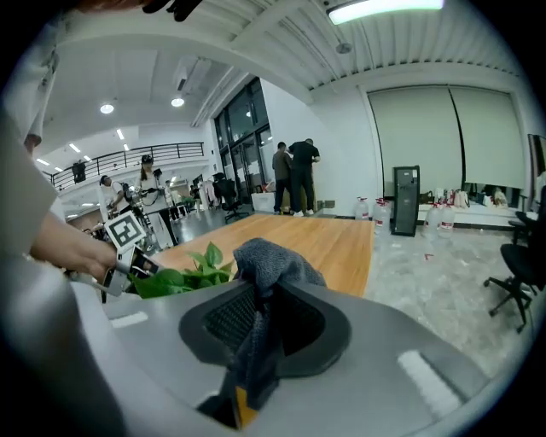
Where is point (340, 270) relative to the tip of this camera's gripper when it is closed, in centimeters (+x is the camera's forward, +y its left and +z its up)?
(24.4, -22.2, -12.0)

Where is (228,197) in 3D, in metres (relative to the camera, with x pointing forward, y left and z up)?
(2.867, 0.980, 0.396)

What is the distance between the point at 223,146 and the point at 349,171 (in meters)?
5.509

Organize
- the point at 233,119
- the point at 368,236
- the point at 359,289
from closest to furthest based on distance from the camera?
the point at 359,289 → the point at 368,236 → the point at 233,119

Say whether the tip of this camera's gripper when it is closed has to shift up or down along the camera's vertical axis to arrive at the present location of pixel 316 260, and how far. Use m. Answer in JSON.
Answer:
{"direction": "down", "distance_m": 0.110}

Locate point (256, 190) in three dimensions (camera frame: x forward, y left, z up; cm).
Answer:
(408.6, 46.6, 77.4)

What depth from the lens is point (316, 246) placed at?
1.703 ft

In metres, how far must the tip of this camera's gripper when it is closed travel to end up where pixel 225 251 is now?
0.576

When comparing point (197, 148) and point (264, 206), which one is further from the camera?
point (197, 148)

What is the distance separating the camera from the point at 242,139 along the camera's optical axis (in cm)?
445.8

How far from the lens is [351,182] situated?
7.631ft

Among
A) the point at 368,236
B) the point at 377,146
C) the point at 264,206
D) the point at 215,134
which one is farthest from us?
the point at 215,134

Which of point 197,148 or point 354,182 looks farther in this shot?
point 197,148

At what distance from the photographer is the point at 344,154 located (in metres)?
2.265

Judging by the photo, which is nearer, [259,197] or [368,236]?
[368,236]

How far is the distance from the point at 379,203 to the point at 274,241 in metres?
2.058

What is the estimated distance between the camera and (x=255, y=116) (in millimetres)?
3867

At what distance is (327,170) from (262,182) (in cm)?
231.7

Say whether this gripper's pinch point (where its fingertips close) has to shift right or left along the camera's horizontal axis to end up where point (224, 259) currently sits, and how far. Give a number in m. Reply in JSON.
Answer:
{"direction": "left", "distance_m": 0.202}

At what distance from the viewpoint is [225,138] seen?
17.081ft

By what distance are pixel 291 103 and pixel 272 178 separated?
2254 millimetres

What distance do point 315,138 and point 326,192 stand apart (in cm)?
123.9

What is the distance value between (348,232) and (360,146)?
2417 mm

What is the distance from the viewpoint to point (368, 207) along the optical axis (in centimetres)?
211.7

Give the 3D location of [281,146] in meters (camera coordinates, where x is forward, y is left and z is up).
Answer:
(2.612, -0.242, 1.492)

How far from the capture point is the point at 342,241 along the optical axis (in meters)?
0.505

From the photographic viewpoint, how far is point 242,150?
464.6 centimetres
